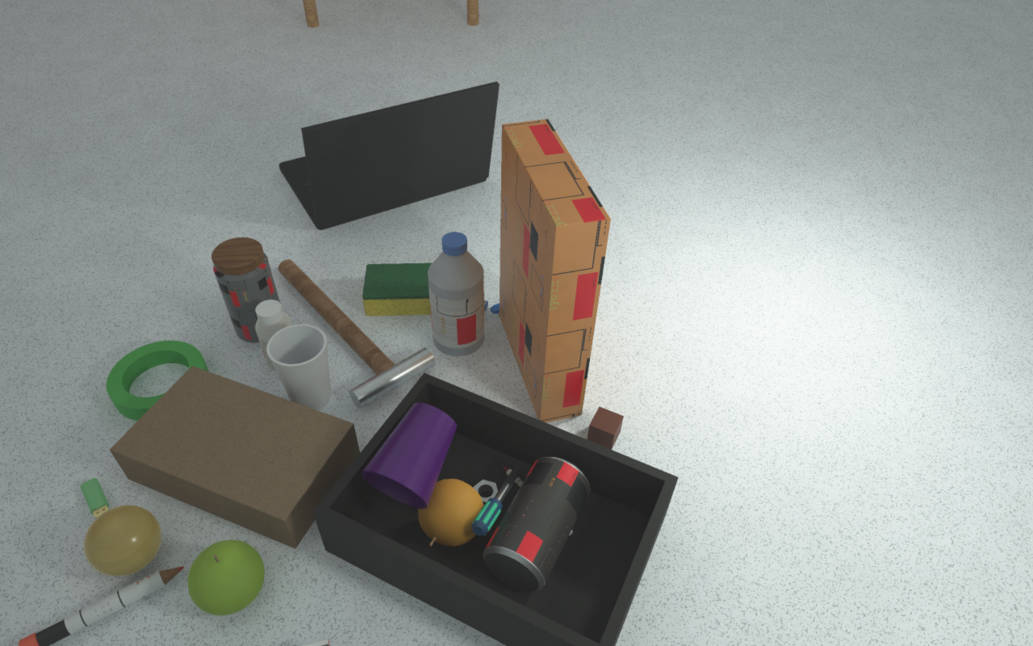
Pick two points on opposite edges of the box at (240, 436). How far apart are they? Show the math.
Physical size ≈ 13.8 cm
Edge pixels: (209, 512), (260, 390)
Size in pixels = √((260 − 209)² + (512 − 390)²) = 132 px
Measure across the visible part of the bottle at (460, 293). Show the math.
Physical size ≈ 6.6 cm
Edge pixels: (429, 293), (483, 293)
Size in pixels = 483 − 429 = 54 px
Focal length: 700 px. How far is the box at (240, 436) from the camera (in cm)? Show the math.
Depth = focal length × physical size ÷ size in pixels = 700 × 13.8 ÷ 132 = 73.2 cm
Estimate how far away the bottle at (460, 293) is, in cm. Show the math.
Depth = focal length × physical size ÷ size in pixels = 700 × 6.6 ÷ 54 = 85.6 cm
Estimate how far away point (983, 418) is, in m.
0.869
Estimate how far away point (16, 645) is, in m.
0.646
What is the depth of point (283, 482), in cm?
71.2
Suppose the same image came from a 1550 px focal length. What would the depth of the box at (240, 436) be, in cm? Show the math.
Depth = focal length × physical size ÷ size in pixels = 1550 × 13.8 ÷ 132 = 162.0 cm
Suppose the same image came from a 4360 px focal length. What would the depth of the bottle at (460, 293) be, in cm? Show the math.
Depth = focal length × physical size ÷ size in pixels = 4360 × 6.6 ÷ 54 = 532.9 cm
